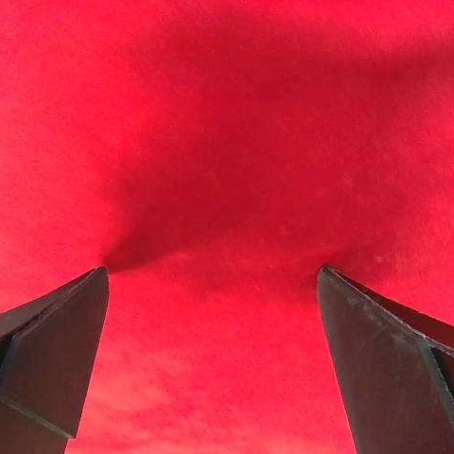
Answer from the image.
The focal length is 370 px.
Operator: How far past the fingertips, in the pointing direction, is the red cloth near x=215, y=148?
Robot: 2.0 cm
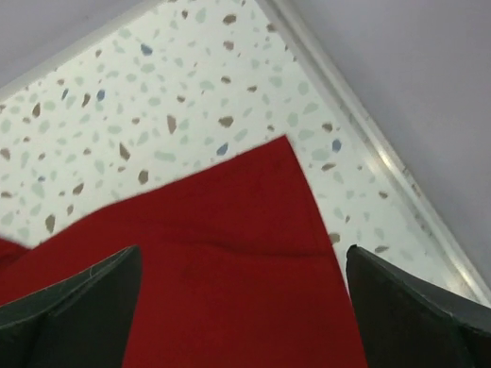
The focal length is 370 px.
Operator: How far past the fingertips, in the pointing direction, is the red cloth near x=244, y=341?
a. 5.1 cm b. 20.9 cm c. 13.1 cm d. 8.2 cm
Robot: d
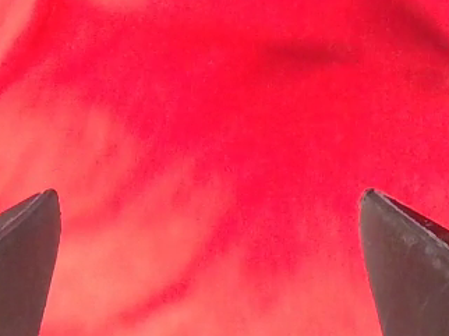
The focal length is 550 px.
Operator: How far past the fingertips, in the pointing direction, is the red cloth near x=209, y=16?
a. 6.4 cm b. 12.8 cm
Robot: a
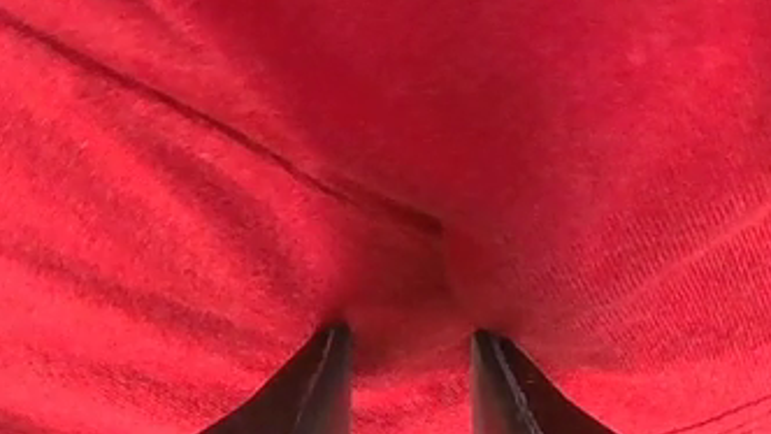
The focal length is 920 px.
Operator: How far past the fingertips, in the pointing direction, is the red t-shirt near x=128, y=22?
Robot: 1.0 cm
